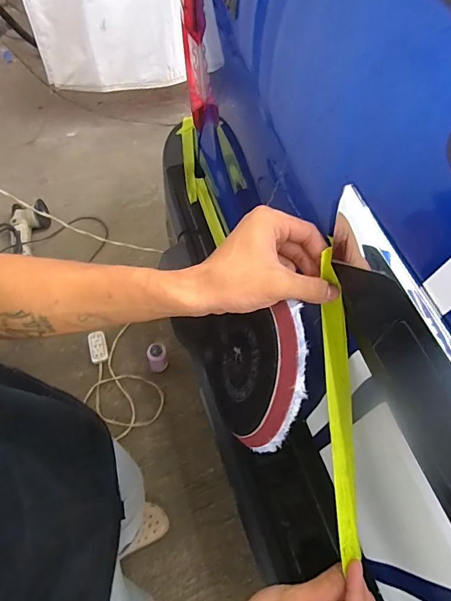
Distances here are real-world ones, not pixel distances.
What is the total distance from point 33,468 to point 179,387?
1.11 meters

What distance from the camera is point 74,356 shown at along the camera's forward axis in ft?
4.85

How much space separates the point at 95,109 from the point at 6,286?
2.06 metres

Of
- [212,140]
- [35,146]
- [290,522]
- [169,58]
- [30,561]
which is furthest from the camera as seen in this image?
[35,146]

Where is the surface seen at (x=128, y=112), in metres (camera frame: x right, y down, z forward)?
(-0.510, -0.994, 2.138)

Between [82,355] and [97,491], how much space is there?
41.93 inches

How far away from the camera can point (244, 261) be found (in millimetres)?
316

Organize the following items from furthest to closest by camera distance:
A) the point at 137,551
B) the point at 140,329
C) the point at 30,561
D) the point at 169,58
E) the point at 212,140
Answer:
1. the point at 169,58
2. the point at 140,329
3. the point at 137,551
4. the point at 212,140
5. the point at 30,561

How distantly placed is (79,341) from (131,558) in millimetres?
728

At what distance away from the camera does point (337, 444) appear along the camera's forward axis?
35.6 centimetres

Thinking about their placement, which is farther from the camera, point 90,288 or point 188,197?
point 188,197

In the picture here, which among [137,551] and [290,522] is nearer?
[290,522]

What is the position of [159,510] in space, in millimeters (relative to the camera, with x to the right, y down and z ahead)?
(-199, 636, 1227)

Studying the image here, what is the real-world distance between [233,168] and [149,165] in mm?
1201

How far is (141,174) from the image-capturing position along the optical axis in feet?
6.45

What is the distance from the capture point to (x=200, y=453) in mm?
1355

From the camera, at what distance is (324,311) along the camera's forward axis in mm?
344

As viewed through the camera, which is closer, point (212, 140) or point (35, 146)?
point (212, 140)

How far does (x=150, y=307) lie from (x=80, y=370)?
4.053 feet

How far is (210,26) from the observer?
139.6cm

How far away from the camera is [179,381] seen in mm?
1451

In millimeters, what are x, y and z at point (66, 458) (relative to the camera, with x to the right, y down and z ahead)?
(-162, 161, 412)

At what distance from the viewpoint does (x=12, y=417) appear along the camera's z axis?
0.34m
